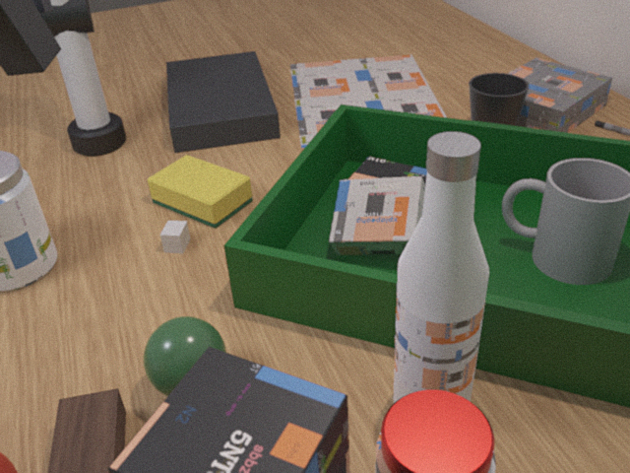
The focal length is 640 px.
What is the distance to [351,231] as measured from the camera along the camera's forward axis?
638 millimetres

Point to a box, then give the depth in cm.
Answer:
(220,102), 89.2 cm

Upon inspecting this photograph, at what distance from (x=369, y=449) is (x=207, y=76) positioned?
0.668 meters

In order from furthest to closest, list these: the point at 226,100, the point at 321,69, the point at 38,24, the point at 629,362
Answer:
the point at 321,69, the point at 226,100, the point at 629,362, the point at 38,24

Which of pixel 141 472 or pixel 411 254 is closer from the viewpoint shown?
pixel 141 472

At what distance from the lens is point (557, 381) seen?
0.510 meters

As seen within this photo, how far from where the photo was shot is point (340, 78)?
1.037m

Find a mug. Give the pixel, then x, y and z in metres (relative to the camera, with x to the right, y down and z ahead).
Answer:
(574, 222), at (0.232, -0.013, 0.572)

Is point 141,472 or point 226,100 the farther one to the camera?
point 226,100

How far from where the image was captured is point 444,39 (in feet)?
3.779

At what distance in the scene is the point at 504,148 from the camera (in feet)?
2.383

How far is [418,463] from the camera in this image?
319 mm

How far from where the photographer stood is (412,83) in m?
1.007

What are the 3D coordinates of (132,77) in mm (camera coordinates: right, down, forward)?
(-309, -269, 1085)

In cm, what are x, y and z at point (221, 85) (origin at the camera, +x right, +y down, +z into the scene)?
(-13.7, -22.2, 94.2)

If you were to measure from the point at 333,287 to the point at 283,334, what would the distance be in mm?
72

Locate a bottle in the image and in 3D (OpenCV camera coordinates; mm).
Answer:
[442,277], at (80, 26, 402)

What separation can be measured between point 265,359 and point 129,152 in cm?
43.8

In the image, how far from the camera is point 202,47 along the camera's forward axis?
1182 mm

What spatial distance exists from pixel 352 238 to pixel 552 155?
0.256 m
